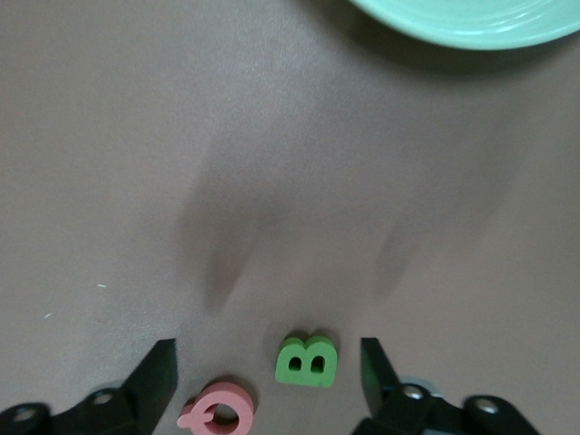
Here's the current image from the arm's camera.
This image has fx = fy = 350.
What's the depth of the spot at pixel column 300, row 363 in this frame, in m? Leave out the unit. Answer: 0.187
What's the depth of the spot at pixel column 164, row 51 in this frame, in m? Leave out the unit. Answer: 0.163
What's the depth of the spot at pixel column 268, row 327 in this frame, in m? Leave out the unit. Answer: 0.185
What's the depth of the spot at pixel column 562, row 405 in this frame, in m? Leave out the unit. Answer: 0.203
